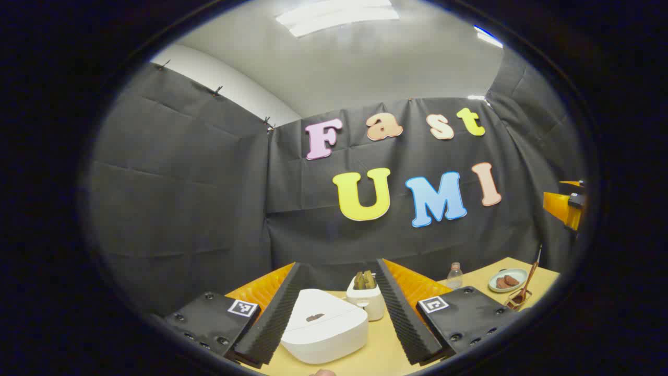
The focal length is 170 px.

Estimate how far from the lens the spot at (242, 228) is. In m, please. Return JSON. {"result_m": 0.950}
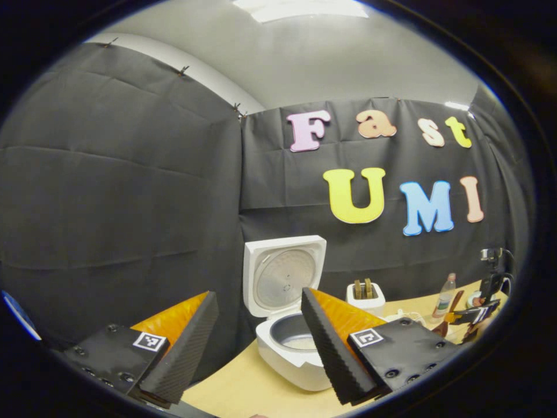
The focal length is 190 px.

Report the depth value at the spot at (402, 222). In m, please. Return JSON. {"result_m": 0.845}
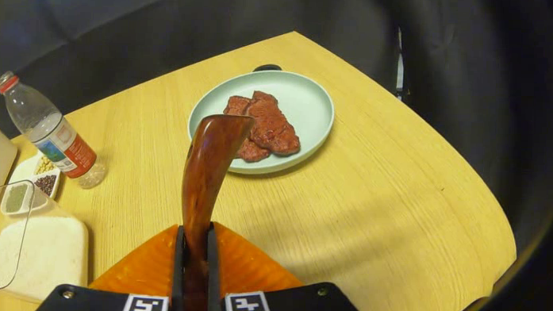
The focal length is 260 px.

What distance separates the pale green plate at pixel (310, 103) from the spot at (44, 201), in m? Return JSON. {"result_m": 0.431}
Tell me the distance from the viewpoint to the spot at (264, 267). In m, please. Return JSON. {"result_m": 0.104}
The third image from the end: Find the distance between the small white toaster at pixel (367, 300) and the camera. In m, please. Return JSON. {"result_m": 0.452}
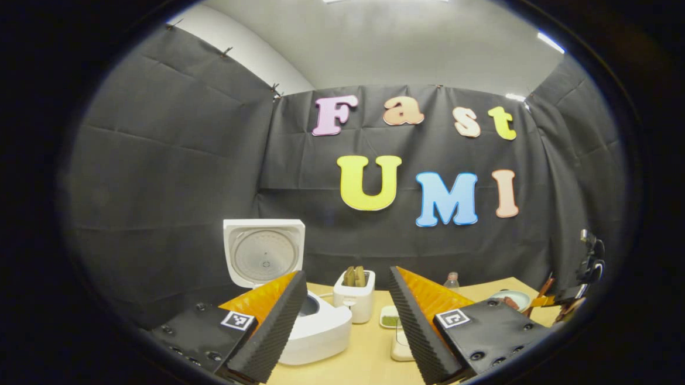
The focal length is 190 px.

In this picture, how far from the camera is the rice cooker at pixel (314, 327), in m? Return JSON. {"result_m": 0.288}
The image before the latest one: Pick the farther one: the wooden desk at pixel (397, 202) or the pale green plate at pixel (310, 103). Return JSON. {"result": "pale green plate"}
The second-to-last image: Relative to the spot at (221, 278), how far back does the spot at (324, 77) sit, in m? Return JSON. {"result_m": 0.291}
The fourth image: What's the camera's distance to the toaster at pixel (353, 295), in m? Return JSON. {"result_m": 0.519}
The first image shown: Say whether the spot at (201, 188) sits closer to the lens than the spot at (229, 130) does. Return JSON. {"result": true}
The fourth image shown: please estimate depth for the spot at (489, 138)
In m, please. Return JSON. {"result_m": 0.861}
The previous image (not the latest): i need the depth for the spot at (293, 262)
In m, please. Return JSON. {"result_m": 0.215}
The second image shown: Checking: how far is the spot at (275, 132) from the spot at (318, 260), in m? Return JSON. {"result_m": 1.067}
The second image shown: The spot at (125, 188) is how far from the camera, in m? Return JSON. {"result_m": 0.518}
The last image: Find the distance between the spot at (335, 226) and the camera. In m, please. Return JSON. {"result_m": 1.012}
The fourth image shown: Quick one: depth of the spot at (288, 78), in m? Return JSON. {"result_m": 2.338}
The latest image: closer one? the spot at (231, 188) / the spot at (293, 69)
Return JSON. {"result": "spot at (231, 188)"}
